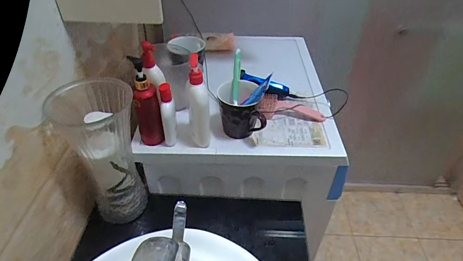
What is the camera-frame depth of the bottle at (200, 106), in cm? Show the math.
Edges: (194, 52), (202, 147)
Real size across the line of sight: about 19.5 cm
Apparent size = sqrt((202 - 194)^2 + (147 - 52)^2) = 95 px
Focal length: about 320 px
Depth = focal length * real size / apparent size = 320 * 19.5 / 95 = 65.7 cm
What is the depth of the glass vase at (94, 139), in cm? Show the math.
Edges: (89, 78), (111, 223)
Real size across the line of sight: about 29.1 cm
Apparent size = sqrt((111 - 89)^2 + (223 - 78)^2) = 147 px
Depth = focal length * real size / apparent size = 320 * 29.1 / 147 = 63.3 cm
